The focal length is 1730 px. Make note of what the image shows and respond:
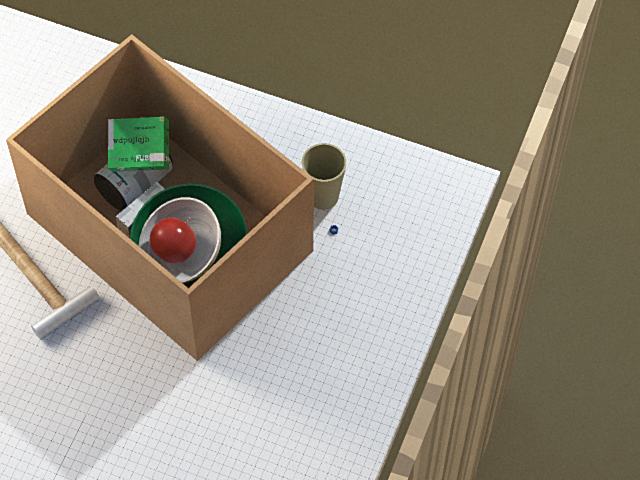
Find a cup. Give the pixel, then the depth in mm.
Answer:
[325,173], 2748 mm

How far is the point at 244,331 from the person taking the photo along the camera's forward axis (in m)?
2.65

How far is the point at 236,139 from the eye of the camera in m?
2.61

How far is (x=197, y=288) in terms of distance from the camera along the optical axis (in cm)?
244.0

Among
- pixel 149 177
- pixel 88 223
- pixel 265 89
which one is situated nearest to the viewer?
pixel 88 223

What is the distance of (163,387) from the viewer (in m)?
2.60

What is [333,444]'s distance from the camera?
8.386 ft

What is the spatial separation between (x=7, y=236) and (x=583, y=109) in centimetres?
156.4

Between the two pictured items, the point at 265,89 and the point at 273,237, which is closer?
the point at 273,237

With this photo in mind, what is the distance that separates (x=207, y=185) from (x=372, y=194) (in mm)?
265

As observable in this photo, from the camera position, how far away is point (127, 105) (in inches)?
108.81

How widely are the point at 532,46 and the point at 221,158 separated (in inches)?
53.96

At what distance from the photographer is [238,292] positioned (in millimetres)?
2574

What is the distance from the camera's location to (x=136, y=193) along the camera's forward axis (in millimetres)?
2707

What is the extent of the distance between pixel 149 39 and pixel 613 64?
1042 millimetres

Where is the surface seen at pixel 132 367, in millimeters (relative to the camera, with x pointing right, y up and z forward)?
(-284, -193, 2615)

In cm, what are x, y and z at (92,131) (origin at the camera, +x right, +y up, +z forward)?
(-35.9, 17.1, 272.8)

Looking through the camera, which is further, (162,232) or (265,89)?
(265,89)

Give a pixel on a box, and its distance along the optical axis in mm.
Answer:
(138,144), 2662 mm
